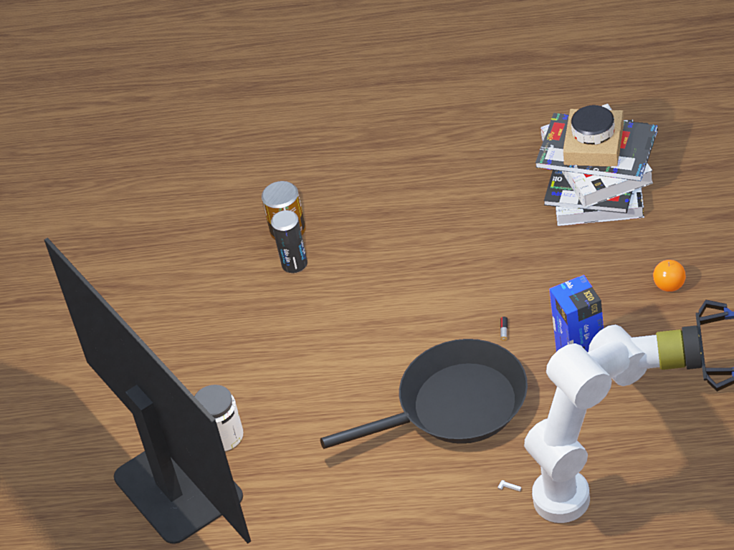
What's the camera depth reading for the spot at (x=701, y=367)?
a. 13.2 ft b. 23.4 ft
a
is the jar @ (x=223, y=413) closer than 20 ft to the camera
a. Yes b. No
a
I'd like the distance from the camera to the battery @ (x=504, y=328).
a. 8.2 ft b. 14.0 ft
b
